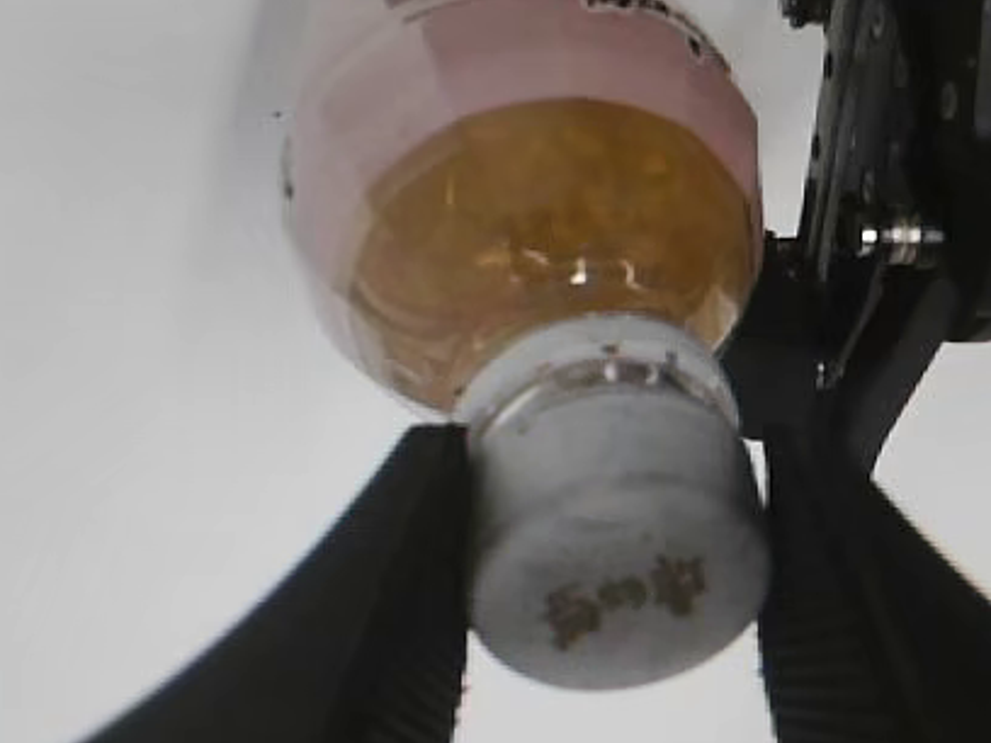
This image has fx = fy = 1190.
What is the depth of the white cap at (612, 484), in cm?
11.2
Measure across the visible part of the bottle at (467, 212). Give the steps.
Real size ~ 5.8 cm
Edges: (290, 215), (759, 209)
Size in pixels = sqrt((759 - 290)**2 + (215 - 209)**2) = 469 px
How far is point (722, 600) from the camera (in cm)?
10.8
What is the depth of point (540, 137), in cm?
13.3
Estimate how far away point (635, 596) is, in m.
0.106
